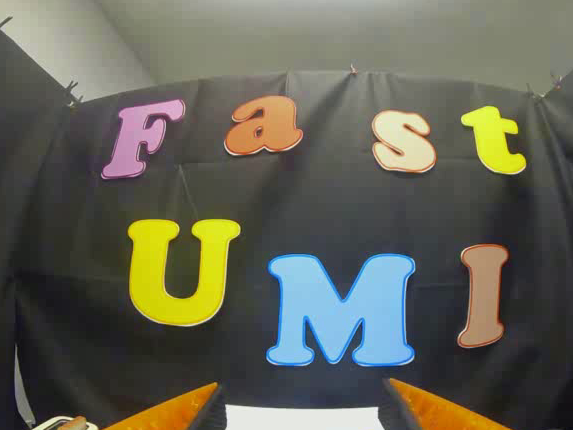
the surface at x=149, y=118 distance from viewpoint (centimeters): 99.2
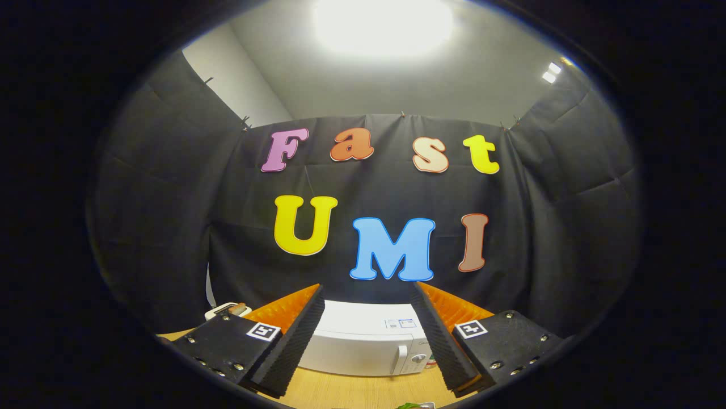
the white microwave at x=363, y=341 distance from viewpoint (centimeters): 35.2
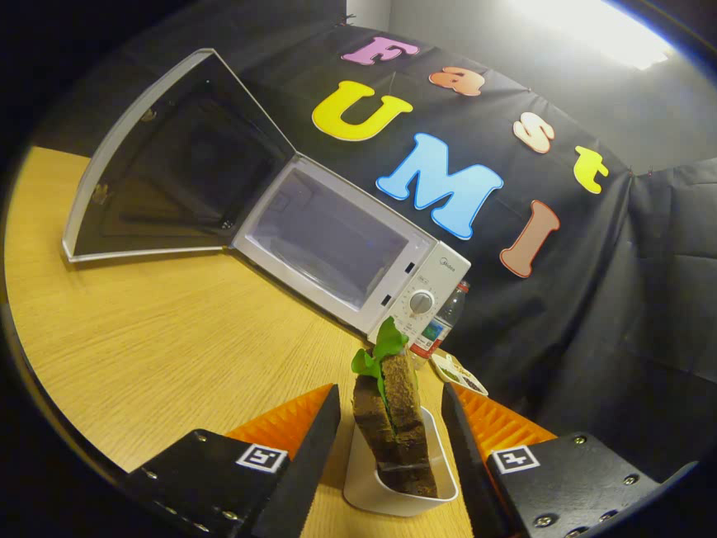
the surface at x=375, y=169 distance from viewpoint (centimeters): 79.2
